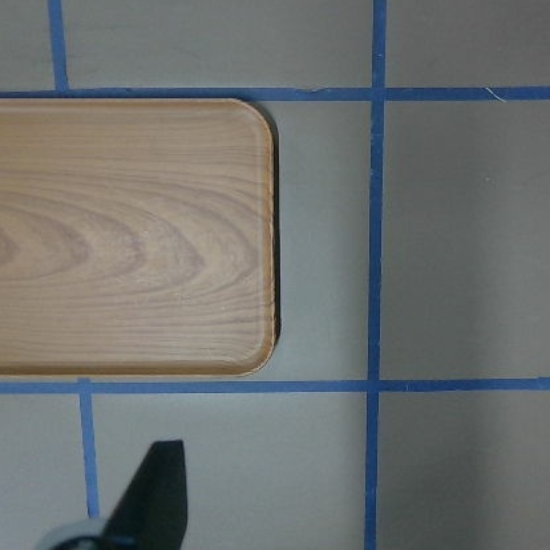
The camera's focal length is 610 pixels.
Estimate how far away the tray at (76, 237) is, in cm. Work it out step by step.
Physical span ≈ 22.4 cm
Edge pixels: (84, 100), (84, 373)
Span in pixels = 373 - 100 = 273 px
Depth = focal length * physical span / span in pixels = 610 * 22.4 / 273 = 50.1 cm
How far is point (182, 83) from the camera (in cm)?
47.1
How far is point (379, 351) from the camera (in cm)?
51.4
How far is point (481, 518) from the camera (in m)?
0.544
